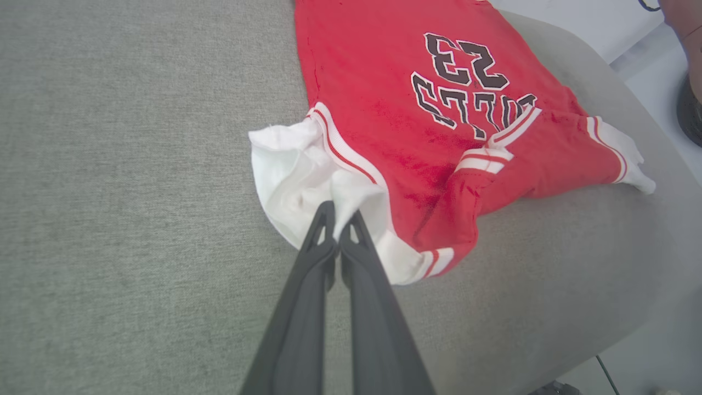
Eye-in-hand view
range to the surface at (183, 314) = 5.4 inches.
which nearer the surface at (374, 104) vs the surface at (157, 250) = The surface at (157, 250).
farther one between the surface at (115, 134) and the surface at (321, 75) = The surface at (321, 75).
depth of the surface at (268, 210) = 5.5 inches.
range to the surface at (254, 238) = 6.3 inches.
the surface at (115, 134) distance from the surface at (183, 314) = 4.5 inches.
